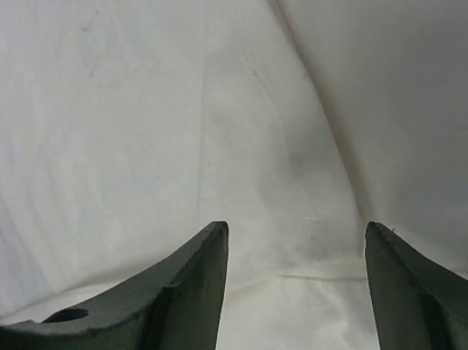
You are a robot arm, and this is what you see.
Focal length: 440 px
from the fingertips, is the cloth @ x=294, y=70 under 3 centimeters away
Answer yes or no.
no
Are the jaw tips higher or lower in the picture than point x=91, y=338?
higher
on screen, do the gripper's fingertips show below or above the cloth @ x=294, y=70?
below
